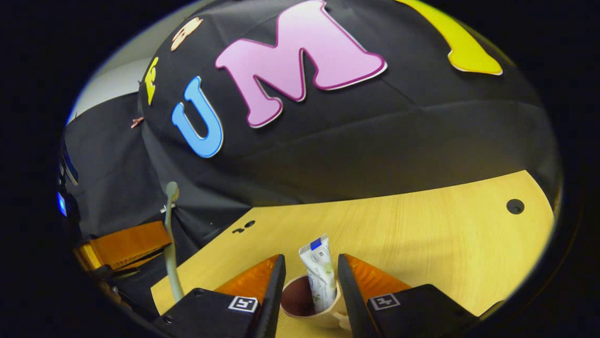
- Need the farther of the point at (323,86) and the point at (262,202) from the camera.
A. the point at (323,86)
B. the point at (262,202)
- B
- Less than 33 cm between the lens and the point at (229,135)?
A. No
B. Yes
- A
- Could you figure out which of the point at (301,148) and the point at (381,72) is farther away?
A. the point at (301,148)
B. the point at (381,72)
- A
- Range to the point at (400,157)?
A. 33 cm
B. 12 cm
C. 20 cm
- A
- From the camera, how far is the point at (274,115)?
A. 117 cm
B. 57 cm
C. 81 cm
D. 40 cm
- D
